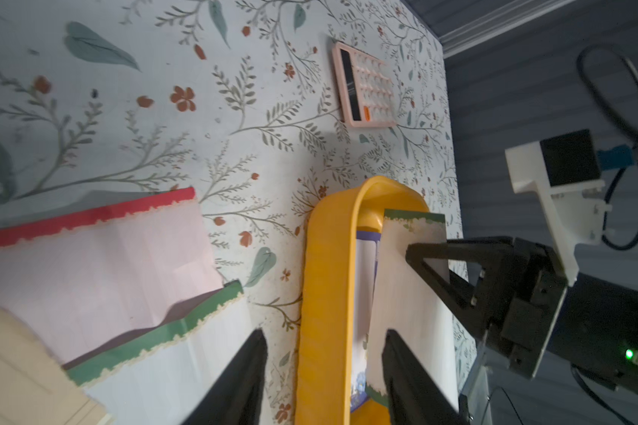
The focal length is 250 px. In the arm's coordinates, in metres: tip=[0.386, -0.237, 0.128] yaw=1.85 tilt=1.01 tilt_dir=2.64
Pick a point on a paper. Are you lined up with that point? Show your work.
Paper: at (90, 273)
Going straight down, the gripper lands at: (203, 302)
Offset right in the picture ≈ -0.056 m
Offset up in the picture ≈ 0.021 m
Picture right, in the arm's axes = (cos(yaw), sin(yaw)) = (cos(1.85), sin(1.85)) = (-0.276, 0.961)
Picture up, in the arm's axes = (-sin(yaw), cos(yaw)) = (-0.961, -0.276)
Move = offset right × picture right + offset up × picture up = -0.056 × (-0.276, 0.961) + 0.021 × (-0.961, -0.276) = (-0.005, -0.060) m
Target = tip + move = (0.386, -0.237) + (-0.005, -0.060) = (0.381, -0.297) m
Distance to move = √((-0.005)² + (-0.060)²) = 0.060 m
Lined up (within 0.02 m)? 0.060 ≥ 0.02, so no
